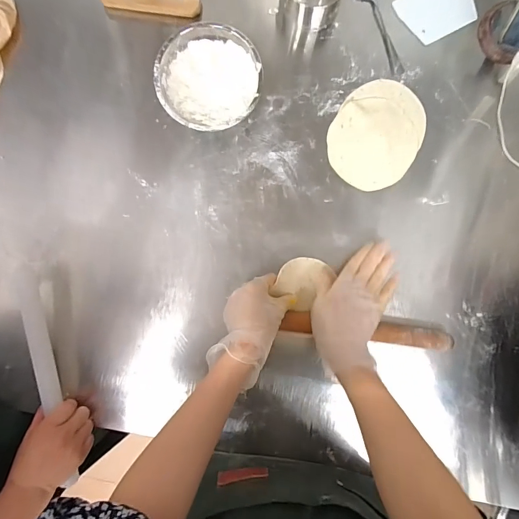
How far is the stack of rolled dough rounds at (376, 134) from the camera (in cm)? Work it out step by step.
Opposite edges: (376, 79), (376, 191)
Physical size ≈ 17.1 cm
Size in the image = 191 − 79 = 112 px
Focal length ≈ 340 px
Distance = focal length × physical size ÷ size in the image = 340 × 17.1 ÷ 112 = 51.9 cm
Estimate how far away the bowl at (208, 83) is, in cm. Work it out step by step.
Opposite edges: (152, 76), (262, 76)
Physical size ≈ 16.1 cm
Size in the image = 262 − 152 = 110 px
Distance = focal length × physical size ÷ size in the image = 340 × 16.1 ÷ 110 = 49.8 cm
